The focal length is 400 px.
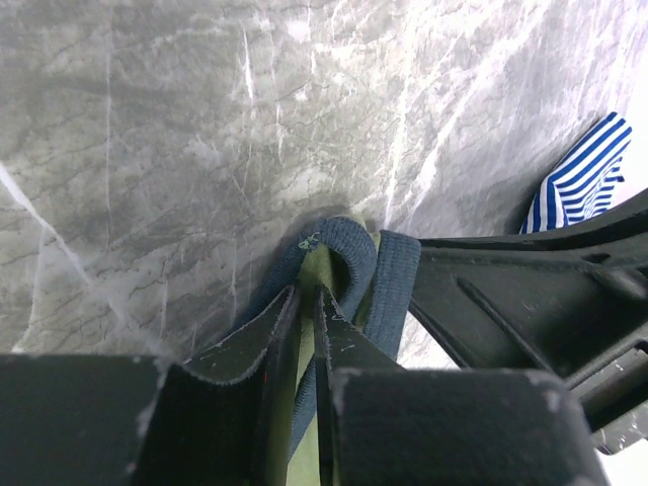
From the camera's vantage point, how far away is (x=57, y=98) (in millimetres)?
84

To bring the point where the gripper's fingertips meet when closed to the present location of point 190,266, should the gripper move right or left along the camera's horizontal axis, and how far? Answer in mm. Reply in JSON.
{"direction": "left", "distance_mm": 34}

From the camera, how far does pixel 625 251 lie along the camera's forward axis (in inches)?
5.16

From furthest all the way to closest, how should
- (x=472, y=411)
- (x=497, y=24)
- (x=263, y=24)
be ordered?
(x=497, y=24)
(x=263, y=24)
(x=472, y=411)

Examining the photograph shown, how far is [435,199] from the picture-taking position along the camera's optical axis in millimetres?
204

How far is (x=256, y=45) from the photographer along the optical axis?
0.111 metres

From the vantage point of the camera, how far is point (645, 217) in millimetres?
152

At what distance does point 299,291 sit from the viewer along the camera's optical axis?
0.145 m

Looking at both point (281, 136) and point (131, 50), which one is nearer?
point (131, 50)

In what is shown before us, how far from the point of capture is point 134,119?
0.315 feet

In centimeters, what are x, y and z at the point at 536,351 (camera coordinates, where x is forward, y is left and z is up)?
(14.4, -7.8, -3.9)

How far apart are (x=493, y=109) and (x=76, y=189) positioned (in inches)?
8.08

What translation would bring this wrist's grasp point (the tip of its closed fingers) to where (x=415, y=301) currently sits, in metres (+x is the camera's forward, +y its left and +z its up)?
(0.012, -0.044, -0.005)

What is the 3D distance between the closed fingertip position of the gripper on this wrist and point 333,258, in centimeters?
1.7

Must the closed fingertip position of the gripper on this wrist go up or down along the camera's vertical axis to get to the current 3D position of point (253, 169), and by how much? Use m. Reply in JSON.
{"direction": "up", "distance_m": 0.041}

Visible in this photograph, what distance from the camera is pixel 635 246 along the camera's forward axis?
5.19 inches

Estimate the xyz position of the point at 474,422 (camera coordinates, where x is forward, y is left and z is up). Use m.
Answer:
(0.031, -0.012, -0.014)

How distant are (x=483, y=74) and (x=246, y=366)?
190 mm

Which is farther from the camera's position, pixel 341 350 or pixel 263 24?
pixel 263 24

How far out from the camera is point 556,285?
0.142 metres

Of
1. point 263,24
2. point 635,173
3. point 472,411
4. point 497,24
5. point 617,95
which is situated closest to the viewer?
point 472,411

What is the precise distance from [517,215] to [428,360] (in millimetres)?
126

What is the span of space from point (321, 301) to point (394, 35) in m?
0.102

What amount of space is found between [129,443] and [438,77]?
0.179m

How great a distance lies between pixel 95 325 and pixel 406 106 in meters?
0.138

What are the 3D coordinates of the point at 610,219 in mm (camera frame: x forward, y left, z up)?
(159, -117, 11)

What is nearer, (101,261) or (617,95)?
(101,261)
